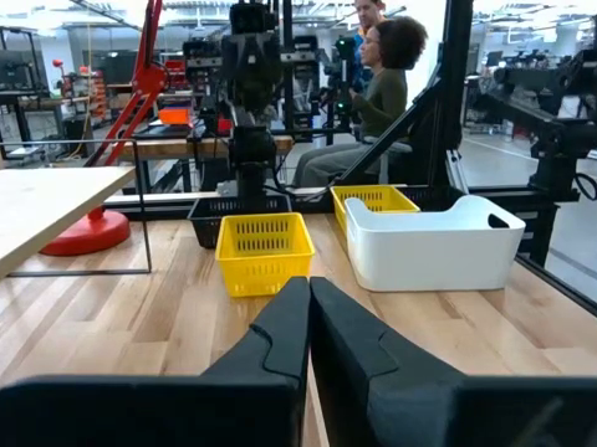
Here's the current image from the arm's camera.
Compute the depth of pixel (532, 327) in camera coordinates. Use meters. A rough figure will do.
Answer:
0.41 m
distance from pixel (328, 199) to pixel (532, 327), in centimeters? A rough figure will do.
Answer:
42 cm
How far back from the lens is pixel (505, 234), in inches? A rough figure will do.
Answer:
18 in
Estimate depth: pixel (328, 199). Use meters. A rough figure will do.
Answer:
0.76 m
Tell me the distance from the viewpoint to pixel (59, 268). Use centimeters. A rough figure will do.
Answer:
55 cm
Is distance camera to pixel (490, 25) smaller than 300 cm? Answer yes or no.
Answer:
no
